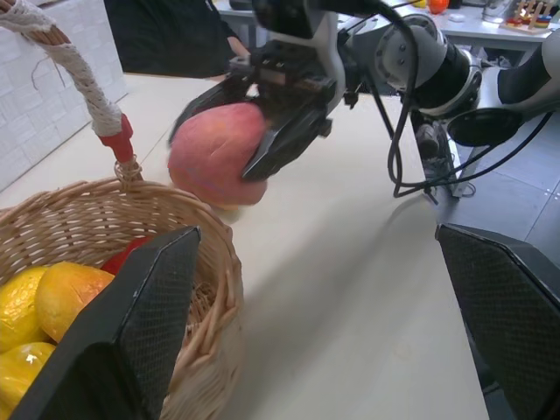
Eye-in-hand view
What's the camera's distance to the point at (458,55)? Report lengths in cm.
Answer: 30.8 cm
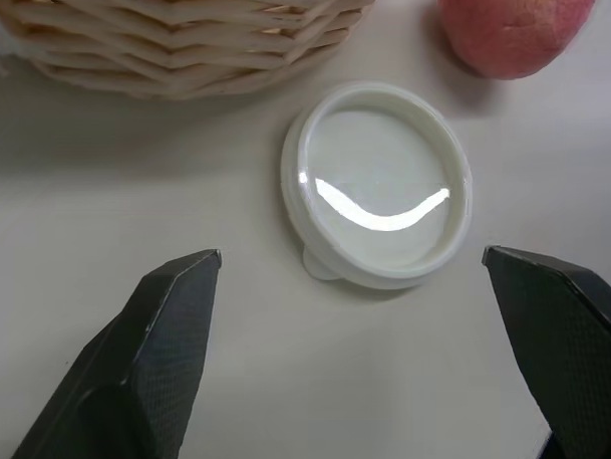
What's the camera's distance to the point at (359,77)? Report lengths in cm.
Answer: 18.5 cm
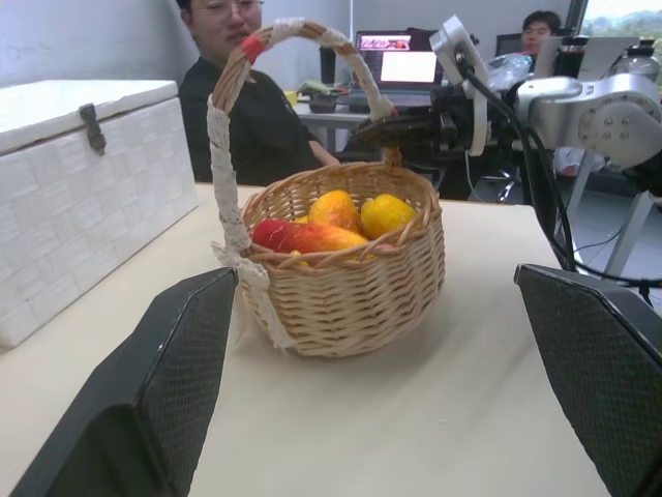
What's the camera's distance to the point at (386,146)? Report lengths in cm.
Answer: 38.6 cm
